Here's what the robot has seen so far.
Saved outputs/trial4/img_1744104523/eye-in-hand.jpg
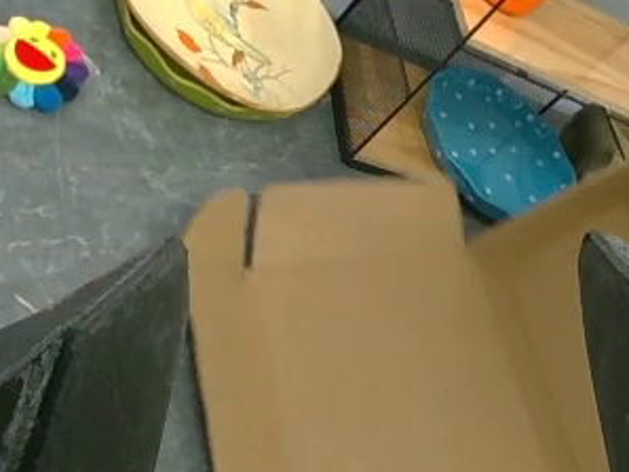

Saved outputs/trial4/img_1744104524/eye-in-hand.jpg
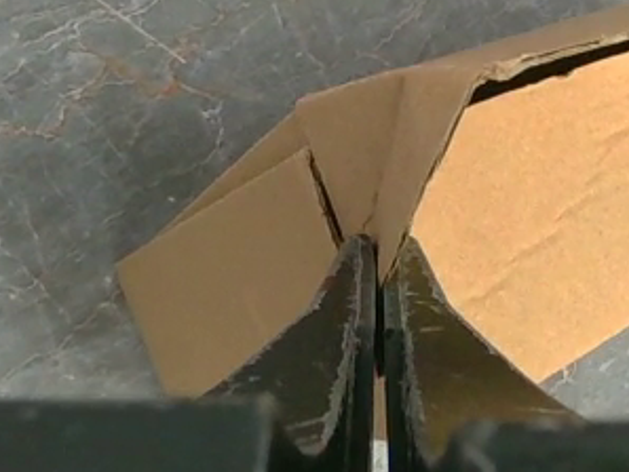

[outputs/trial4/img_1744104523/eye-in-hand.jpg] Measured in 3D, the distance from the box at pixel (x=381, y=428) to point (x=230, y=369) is 4.2 inches.
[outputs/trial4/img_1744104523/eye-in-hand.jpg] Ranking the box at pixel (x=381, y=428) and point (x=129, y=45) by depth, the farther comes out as point (x=129, y=45).
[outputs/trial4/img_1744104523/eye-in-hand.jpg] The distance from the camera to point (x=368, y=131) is 29.0 inches.
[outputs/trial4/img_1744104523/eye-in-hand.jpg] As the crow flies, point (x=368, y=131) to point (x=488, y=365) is 9.5 inches.
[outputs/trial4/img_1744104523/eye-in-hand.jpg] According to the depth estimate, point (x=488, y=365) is 24.0 inches from the camera.
